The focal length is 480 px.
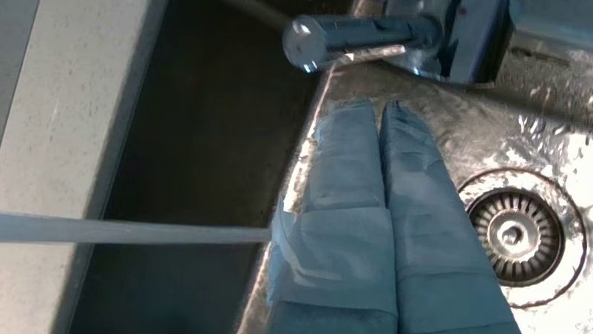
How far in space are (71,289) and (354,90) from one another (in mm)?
313

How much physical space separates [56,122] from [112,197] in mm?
72

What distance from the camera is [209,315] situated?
537 millimetres

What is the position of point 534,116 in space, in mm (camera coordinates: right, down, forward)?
(203, -43, 394)

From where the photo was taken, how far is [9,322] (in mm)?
429

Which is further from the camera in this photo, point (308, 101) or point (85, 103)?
point (308, 101)

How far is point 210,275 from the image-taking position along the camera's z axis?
1.700ft

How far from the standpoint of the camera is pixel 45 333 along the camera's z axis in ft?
1.321

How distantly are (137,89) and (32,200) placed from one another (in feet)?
0.440

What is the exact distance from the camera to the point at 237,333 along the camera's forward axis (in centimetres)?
57.4

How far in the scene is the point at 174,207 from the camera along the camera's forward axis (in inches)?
17.91

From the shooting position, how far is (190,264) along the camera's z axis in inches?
19.39

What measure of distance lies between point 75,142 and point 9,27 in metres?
0.135

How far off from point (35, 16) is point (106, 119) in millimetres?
123

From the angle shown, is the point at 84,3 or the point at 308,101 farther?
the point at 308,101

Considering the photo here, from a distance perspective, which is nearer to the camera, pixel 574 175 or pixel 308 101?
pixel 574 175

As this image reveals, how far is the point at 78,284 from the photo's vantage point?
1.328 ft

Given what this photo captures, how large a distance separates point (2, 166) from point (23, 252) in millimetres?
78

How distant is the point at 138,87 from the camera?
14.22 inches

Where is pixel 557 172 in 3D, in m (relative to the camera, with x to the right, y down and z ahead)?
(0.218, 0.004, 0.384)

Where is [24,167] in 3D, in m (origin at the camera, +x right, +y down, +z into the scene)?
(-0.225, 0.000, 0.409)
